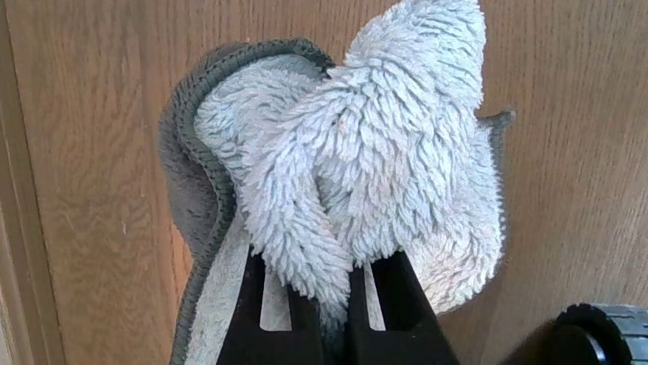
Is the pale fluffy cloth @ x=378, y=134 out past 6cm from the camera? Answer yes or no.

Yes.

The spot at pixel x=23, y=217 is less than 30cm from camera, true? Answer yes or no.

No.

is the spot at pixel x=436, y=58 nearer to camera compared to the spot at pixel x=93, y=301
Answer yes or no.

Yes.

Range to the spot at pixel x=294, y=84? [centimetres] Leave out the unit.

12.7

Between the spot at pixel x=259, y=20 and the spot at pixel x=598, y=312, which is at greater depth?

spot at pixel x=598, y=312

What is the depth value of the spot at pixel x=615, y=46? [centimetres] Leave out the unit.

45.1

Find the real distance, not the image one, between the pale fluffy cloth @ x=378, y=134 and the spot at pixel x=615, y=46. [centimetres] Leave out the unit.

43.5

